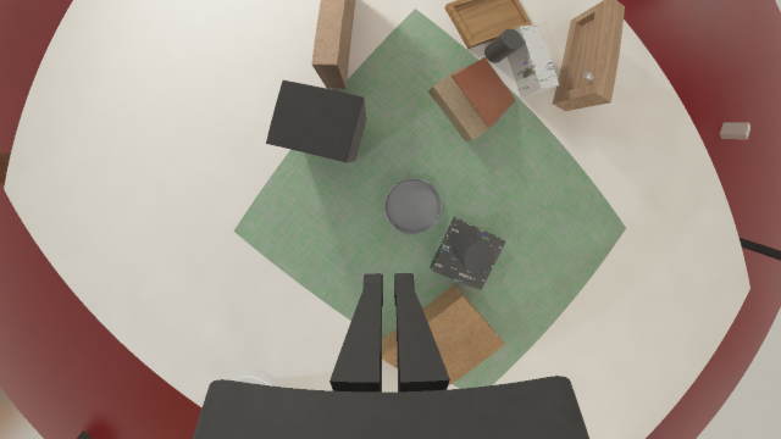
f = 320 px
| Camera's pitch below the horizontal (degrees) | 79° |
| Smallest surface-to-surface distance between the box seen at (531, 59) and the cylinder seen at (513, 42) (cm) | 0.6 centimetres |
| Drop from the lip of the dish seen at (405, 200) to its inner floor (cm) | 1.1 centimetres |
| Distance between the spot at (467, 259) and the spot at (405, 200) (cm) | 12.0 centimetres |
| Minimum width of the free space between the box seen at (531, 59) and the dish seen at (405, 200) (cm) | 19.0 centimetres |
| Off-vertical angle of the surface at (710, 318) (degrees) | 90° |
